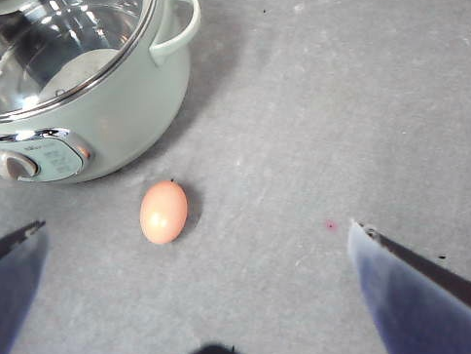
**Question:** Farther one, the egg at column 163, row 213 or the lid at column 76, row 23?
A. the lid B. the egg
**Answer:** A.

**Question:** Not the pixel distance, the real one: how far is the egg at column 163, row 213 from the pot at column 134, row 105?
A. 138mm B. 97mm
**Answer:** B.

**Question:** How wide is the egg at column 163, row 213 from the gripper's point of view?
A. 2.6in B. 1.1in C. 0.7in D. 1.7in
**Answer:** D.

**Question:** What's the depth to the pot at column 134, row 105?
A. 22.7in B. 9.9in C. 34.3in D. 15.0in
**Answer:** D.

